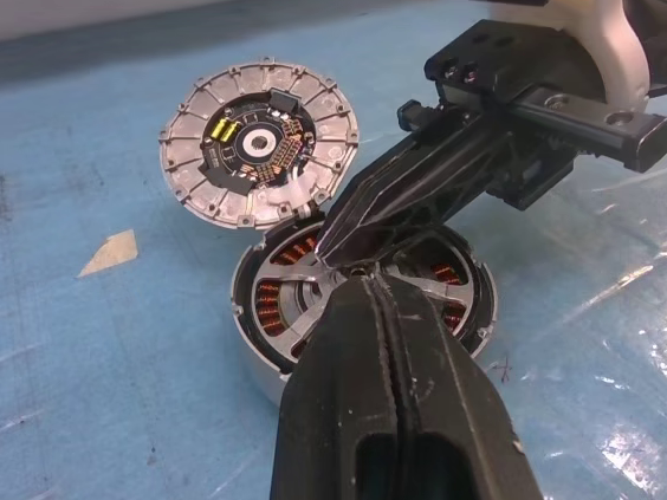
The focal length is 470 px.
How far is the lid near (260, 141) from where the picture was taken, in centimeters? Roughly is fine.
22 centimeters

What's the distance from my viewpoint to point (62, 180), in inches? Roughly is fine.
11 inches

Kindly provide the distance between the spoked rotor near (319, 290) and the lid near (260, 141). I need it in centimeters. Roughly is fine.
9 centimeters

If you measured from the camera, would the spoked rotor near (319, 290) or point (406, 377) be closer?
point (406, 377)

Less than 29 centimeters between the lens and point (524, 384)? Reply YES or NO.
YES

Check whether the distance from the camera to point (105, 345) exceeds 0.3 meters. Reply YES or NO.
NO

